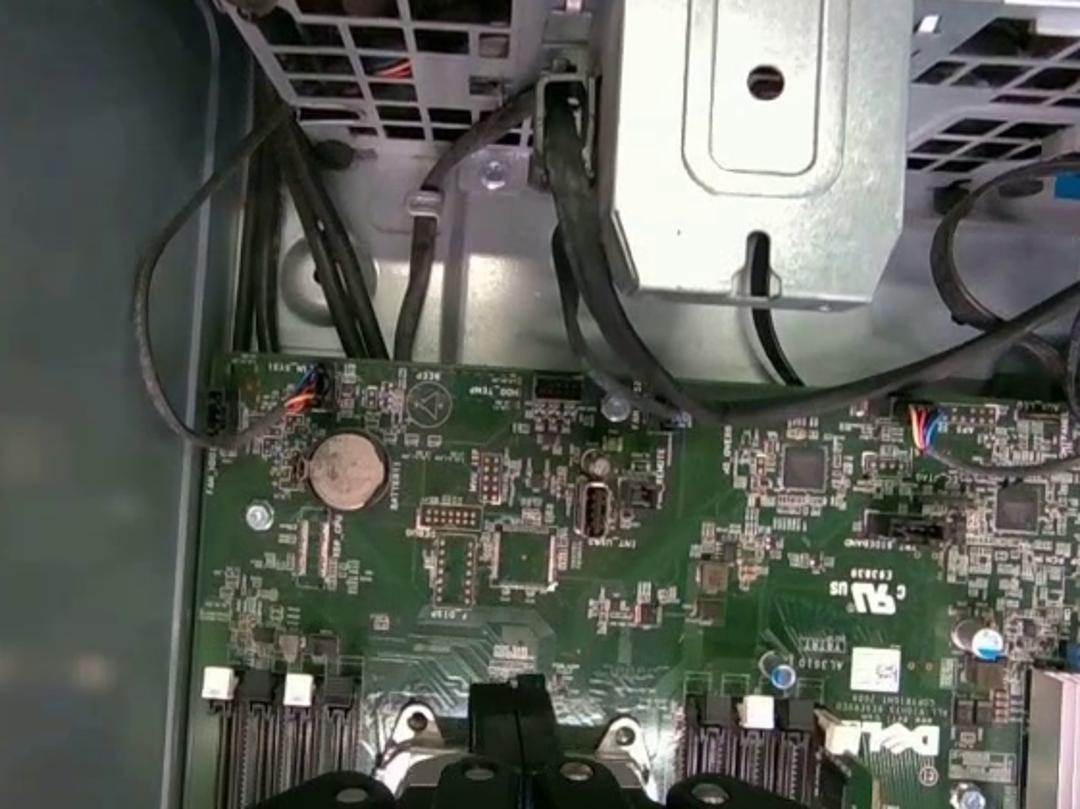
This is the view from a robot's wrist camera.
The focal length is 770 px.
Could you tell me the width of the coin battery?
22 millimeters.
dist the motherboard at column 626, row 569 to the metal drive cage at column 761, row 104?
124 millimeters.
